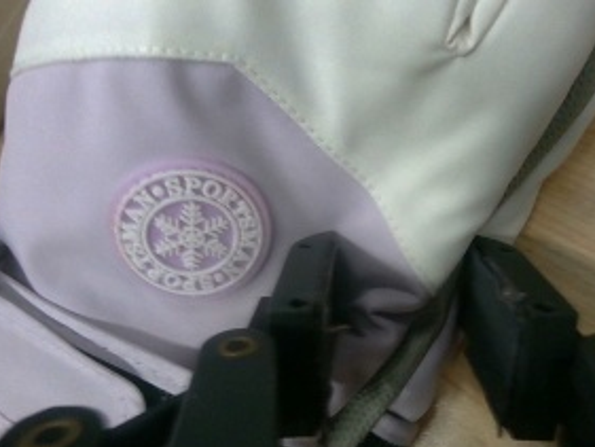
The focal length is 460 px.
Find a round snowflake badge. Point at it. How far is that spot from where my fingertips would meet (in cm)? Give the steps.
Where the fingertips would meet: at (391, 280), depth: about 11.2 cm
Round snowflake badge: at (191, 234), depth: about 10.3 cm
Forward = object depth - fingertip depth = 10.3 - 11.2 = -0.9 cm
Right of the fingertips: about -4.6 cm
Down from the fingertips: about -1.1 cm
Distance = sqrt(forward^2 + right^2 + down^2) = sqrt((-0.9)^2 + (-4.6)^2 + (-1.1)^2) = 4.8 cm
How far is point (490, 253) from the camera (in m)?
0.09
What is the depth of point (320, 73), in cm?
9.2
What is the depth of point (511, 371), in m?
0.07
